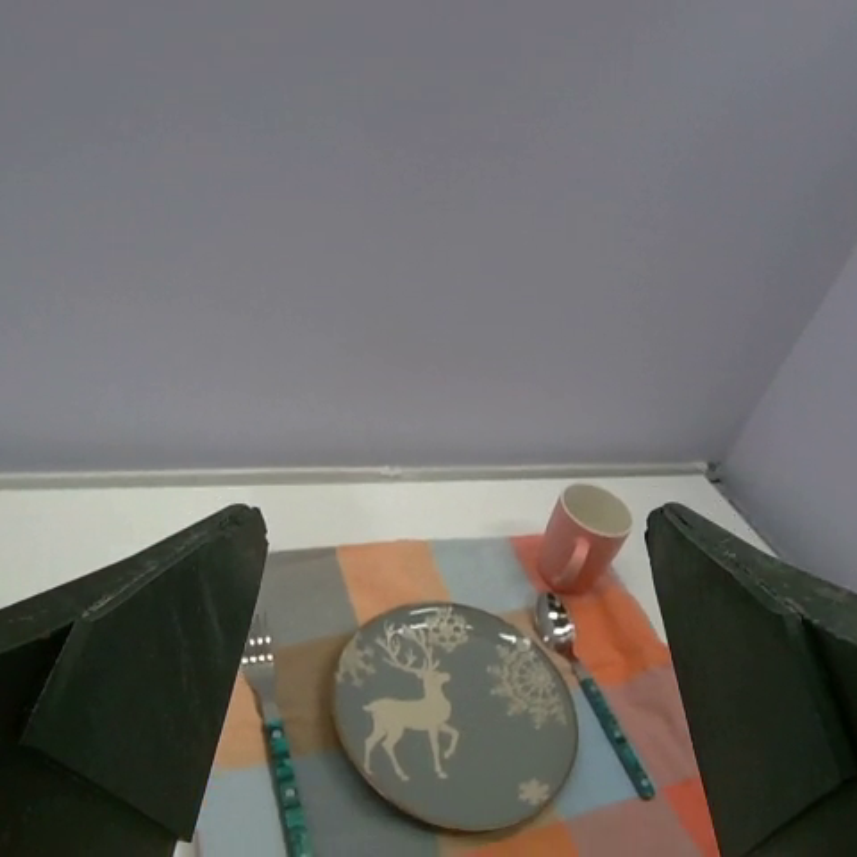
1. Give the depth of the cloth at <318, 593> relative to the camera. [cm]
approximately 65.1 cm
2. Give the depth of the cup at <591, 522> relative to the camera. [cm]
approximately 74.9 cm
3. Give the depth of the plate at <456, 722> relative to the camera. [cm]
approximately 58.3 cm
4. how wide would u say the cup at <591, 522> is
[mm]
approximately 73 mm
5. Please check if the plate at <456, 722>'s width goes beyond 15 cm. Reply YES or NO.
YES
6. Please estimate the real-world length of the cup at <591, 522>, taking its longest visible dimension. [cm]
approximately 12.0 cm
